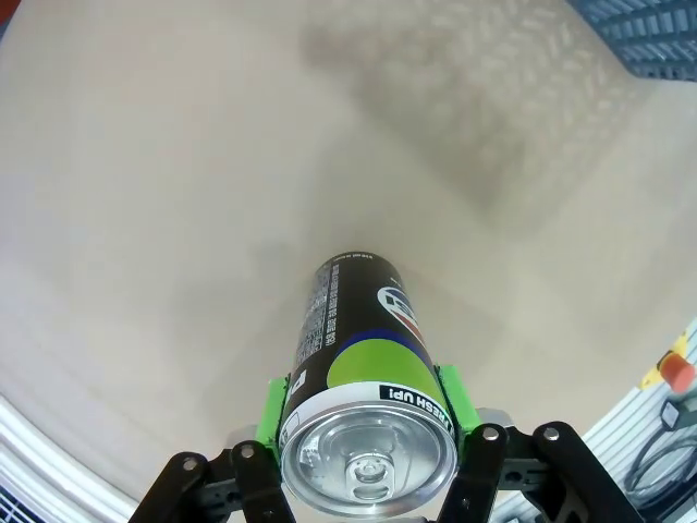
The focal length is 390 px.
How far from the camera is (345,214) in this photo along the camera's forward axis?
0.227 meters

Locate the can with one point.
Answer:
(365, 409)

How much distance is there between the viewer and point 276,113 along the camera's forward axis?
0.205 meters

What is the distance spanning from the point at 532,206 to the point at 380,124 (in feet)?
0.342

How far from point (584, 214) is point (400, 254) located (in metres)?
0.125

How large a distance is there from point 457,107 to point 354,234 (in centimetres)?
9.6

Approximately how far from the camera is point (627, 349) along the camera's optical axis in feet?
0.859

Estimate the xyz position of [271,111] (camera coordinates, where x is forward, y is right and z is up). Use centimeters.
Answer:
(20.5, -4.7, 9.6)

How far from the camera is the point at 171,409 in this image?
283 mm

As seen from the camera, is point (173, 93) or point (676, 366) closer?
point (173, 93)

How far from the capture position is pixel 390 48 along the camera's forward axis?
192 millimetres

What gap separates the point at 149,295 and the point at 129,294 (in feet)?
0.058

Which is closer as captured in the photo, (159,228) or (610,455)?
(159,228)

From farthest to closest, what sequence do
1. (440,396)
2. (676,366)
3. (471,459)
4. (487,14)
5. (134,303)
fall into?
1. (676,366)
2. (134,303)
3. (487,14)
4. (440,396)
5. (471,459)

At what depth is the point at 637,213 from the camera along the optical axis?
8.75 inches

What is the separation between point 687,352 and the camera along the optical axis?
16.58 inches

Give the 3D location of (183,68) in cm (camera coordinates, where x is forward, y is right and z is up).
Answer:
(19.3, -10.2, 12.6)

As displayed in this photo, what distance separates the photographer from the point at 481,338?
0.257m
